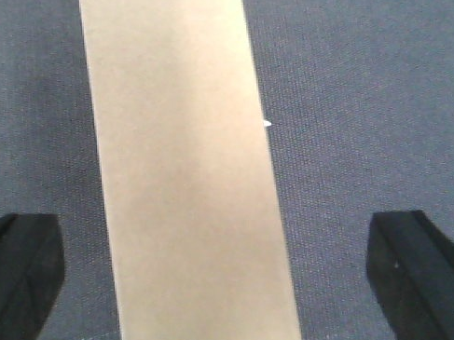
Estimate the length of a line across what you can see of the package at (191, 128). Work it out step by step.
Real size ~ 5.3 cm
Edge pixels: (97, 141), (262, 120)
Size in the image = sqrt((262 - 97)**2 + (141 - 120)**2) = 166 px
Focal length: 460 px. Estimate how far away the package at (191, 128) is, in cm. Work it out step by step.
Depth = focal length * real size / size in the image = 460 * 5.3 / 166 = 14.7 cm
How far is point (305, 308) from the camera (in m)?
0.28
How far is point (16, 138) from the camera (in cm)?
28.9
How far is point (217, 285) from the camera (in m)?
0.14
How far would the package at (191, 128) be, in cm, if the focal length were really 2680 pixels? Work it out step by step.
Depth = focal length * real size / size in the image = 2680 * 5.3 / 166 = 85.6 cm
